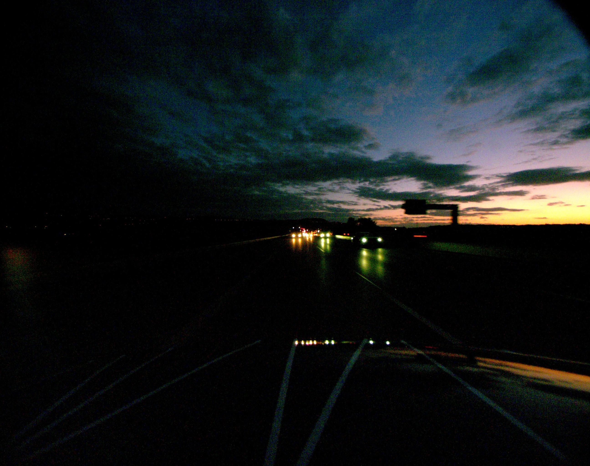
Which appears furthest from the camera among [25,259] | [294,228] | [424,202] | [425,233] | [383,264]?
[294,228]

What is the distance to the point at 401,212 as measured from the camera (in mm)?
41327

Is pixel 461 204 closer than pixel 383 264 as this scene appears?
No

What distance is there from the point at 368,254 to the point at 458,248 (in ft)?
17.7

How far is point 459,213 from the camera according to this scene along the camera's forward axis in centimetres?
4090

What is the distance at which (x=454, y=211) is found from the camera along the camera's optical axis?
1629 inches

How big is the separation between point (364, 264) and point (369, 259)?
1653mm

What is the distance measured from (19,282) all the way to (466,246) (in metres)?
18.4

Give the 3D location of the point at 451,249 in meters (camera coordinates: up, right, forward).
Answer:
(-0.93, 10.22, 13.63)

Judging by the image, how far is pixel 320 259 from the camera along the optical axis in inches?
492

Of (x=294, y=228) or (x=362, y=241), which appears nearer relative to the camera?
(x=362, y=241)

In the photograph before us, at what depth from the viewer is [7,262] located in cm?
1707

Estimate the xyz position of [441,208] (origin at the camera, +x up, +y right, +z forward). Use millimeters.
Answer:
(5260, 29027, 41370)

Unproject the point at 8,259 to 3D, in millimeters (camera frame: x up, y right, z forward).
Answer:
(-2186, -25841, 18579)

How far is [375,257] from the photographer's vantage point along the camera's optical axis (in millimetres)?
12960

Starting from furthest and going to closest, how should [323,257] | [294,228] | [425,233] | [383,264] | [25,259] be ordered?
[294,228] → [425,233] → [25,259] → [323,257] → [383,264]

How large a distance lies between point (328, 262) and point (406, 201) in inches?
1437

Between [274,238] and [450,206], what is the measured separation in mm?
38051

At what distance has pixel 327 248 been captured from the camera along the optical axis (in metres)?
20.9

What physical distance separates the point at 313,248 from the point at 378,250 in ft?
20.3

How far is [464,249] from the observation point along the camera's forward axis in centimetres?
1259

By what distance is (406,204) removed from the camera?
134 ft

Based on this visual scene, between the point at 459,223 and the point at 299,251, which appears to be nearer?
the point at 299,251
